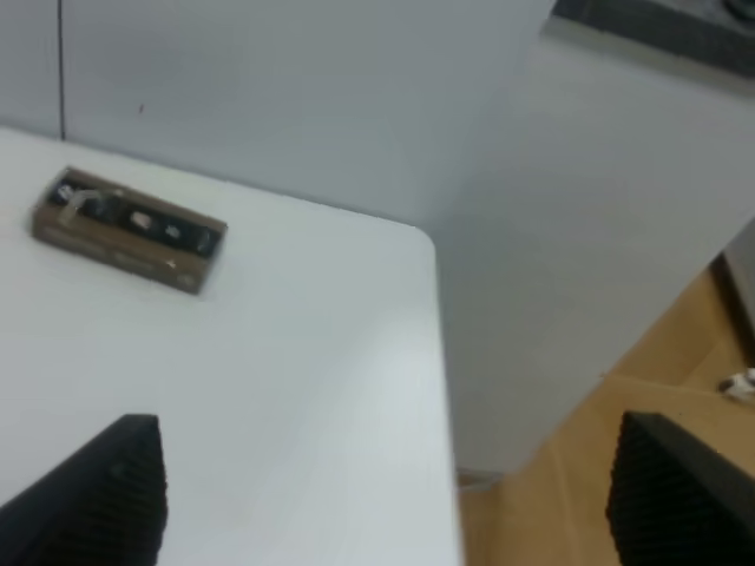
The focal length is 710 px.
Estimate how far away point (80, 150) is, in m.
0.736
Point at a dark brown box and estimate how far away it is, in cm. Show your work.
Position in the image: (158, 241)
Endpoints: (41, 199), (214, 259)
Span in the image = √((214 - 41)² + (259 - 199)²) = 183 px
Physical span ≈ 15.6 cm
Depth = focal length × physical span / span in the image = 710 × 15.6 / 183 = 60.5 cm
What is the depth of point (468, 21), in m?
0.612
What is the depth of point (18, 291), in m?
0.602
